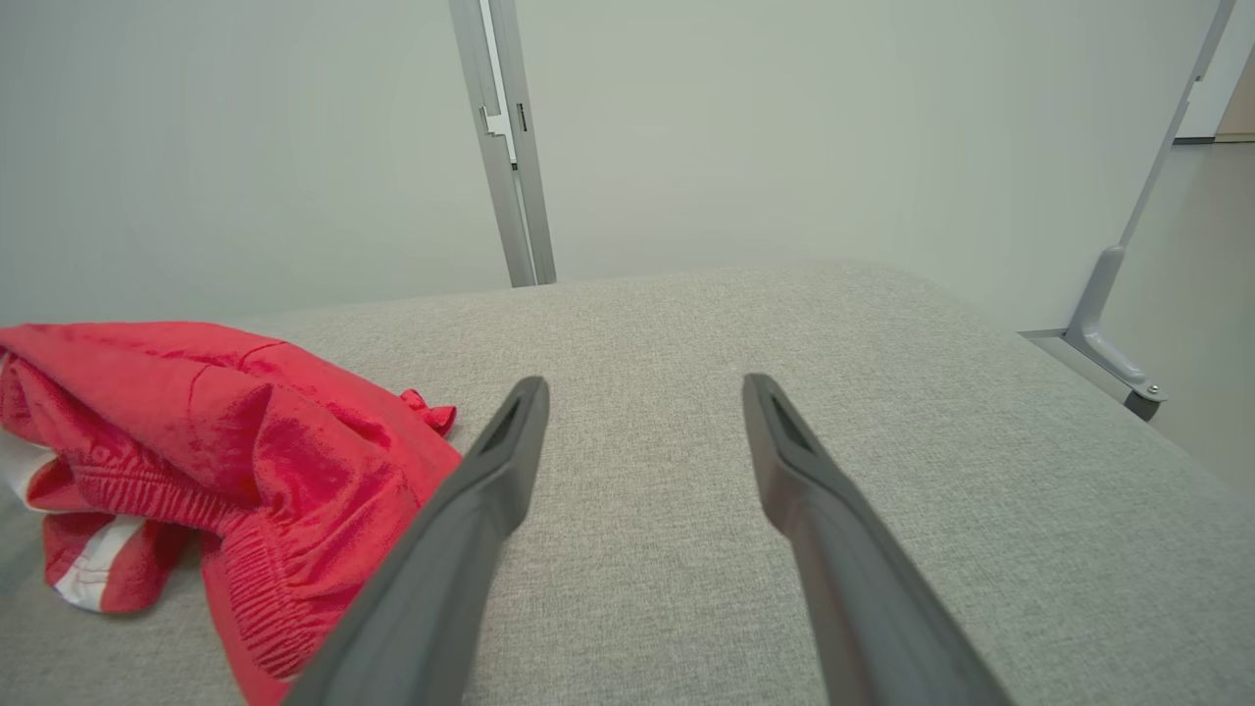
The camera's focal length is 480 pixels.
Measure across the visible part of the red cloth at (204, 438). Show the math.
Physical span ≈ 13.0 cm
Opposite edges: (109, 611), (261, 337)
Span in the image = sqrt((261 - 109)^2 + (611 - 337)^2) = 313 px
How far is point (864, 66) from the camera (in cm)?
65.6
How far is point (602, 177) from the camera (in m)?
0.71
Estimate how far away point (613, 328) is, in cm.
37.6
